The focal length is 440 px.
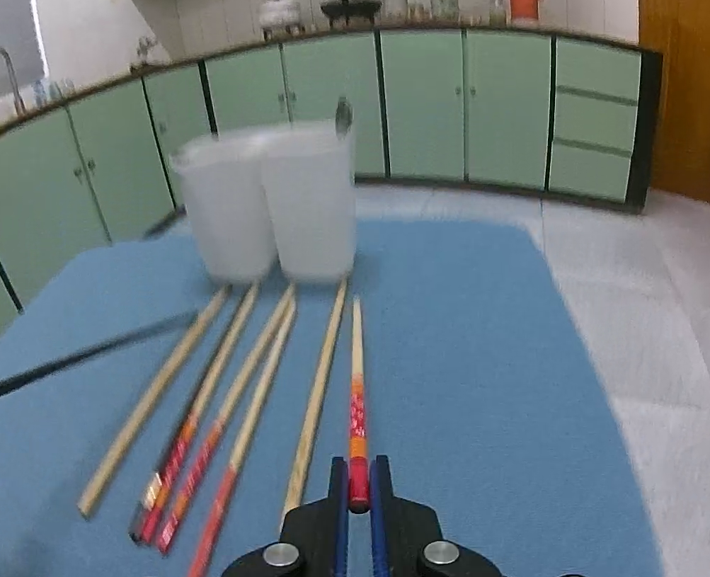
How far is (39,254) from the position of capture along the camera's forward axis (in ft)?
4.168

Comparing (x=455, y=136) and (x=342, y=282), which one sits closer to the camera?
(x=342, y=282)

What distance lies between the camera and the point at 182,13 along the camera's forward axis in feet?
7.610

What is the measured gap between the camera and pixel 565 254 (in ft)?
4.543

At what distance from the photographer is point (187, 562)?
0.567 ft

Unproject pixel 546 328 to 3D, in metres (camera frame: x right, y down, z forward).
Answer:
(0.142, 0.026, 0.300)

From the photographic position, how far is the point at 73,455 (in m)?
0.235

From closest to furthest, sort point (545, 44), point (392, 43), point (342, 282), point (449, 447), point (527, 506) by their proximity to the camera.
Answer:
point (527, 506), point (449, 447), point (342, 282), point (545, 44), point (392, 43)

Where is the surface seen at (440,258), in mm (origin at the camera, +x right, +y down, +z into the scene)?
(79, -28, 398)

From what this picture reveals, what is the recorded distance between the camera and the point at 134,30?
2025 millimetres

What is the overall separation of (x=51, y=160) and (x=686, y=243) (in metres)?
2.523

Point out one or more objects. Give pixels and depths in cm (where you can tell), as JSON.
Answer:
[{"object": "red-and-wood chopstick", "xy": [356, 372]}, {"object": "spoon", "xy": [342, 113]}, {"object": "white holders", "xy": [273, 209], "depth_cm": 34.5}]

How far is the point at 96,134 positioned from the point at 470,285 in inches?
66.41

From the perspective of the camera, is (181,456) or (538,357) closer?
(181,456)

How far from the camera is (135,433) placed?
0.248 metres

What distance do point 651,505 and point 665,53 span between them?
7.215ft

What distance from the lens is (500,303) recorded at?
0.331 m

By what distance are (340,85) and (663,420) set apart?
179.2cm
